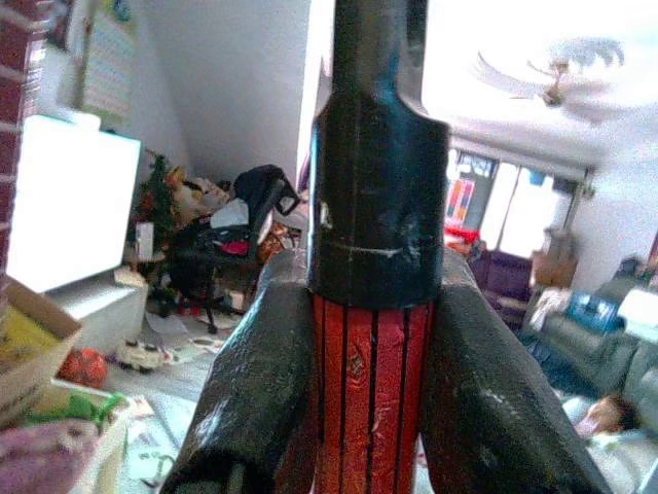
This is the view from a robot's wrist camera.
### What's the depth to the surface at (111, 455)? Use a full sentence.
The estimated depth of the surface at (111, 455) from the camera is 98.3cm.

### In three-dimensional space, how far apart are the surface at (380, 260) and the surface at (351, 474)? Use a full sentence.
The 3D distance between the surface at (380, 260) and the surface at (351, 474) comes to 4.2cm.

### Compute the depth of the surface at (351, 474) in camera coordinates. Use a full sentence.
The surface at (351, 474) sits 7.8cm from the camera.

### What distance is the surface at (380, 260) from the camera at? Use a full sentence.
The z-distance from the camera to the surface at (380, 260) is 6.6cm.

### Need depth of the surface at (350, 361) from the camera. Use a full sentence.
The image puts the surface at (350, 361) at a depth of 7.1cm.

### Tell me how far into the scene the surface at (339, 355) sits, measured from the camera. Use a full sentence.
The estimated depth of the surface at (339, 355) from the camera is 7.1cm.

